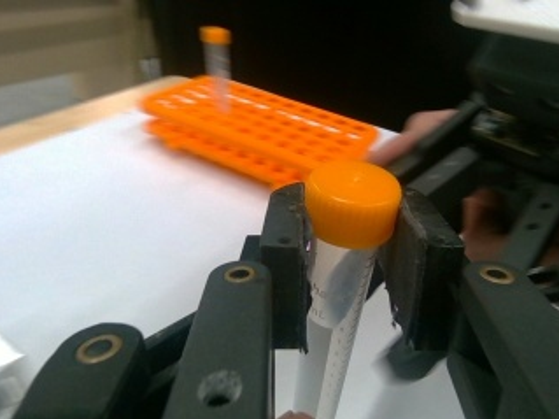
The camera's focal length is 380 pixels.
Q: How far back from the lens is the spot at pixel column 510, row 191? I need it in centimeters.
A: Maybe 16.0 cm.
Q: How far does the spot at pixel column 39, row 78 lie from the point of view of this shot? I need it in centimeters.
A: That's 151.5 cm.
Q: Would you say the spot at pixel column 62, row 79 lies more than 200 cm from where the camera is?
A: No
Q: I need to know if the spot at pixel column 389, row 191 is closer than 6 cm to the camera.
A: No
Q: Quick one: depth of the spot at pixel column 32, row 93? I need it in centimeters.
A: Its depth is about 151.8 cm.
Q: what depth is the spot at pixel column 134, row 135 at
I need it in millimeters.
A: 458 mm.
